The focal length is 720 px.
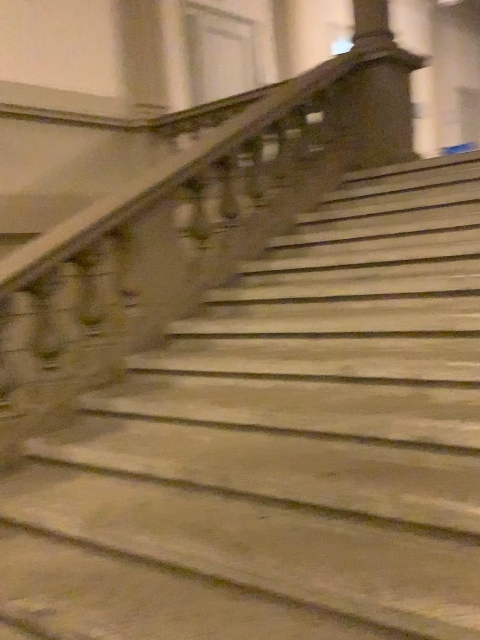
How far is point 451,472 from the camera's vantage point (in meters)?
2.28

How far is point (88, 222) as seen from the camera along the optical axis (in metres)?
3.82

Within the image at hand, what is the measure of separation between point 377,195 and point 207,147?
116 cm

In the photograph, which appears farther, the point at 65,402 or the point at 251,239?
the point at 251,239

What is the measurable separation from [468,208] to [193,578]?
2.64m

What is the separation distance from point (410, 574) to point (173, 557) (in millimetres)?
775

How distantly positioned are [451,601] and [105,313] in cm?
265

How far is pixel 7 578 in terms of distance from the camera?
254 cm

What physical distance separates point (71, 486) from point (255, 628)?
1209mm

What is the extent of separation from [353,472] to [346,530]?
0.86 feet

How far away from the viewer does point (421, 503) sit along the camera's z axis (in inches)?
85.1

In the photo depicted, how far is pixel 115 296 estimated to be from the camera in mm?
4065

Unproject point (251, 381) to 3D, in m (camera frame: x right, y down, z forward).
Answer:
(0.05, 0.28, 3.27)

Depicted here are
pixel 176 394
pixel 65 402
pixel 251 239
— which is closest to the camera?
pixel 176 394

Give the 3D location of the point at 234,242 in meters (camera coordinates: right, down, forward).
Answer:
(-0.04, -0.51, 4.78)

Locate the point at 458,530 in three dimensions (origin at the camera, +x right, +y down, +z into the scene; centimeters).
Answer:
(63, 61, 206)

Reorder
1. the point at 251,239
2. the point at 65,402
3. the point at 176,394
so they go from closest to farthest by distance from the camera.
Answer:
the point at 176,394
the point at 65,402
the point at 251,239

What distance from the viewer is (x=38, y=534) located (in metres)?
2.74

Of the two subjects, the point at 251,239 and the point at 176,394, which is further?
the point at 251,239

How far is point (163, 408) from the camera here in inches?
129

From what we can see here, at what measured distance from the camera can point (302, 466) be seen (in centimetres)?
258

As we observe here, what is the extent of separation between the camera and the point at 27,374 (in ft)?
11.9
